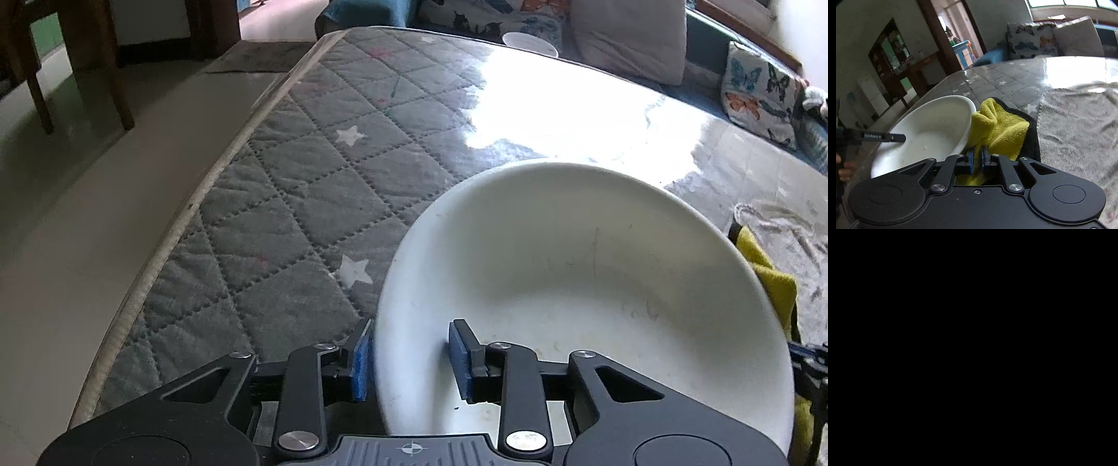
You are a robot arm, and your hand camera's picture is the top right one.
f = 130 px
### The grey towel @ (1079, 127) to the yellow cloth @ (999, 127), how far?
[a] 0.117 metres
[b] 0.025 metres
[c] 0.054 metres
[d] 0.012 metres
[a]

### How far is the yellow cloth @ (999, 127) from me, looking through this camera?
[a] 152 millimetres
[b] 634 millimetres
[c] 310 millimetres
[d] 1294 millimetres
[a]

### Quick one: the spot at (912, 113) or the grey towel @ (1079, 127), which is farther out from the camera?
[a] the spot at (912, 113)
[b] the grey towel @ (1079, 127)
[a]

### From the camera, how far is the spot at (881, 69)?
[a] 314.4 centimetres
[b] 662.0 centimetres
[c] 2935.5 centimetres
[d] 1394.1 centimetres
[a]

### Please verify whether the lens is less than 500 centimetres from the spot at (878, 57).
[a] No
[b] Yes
[b]

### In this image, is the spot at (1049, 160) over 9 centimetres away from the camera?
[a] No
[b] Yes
[b]

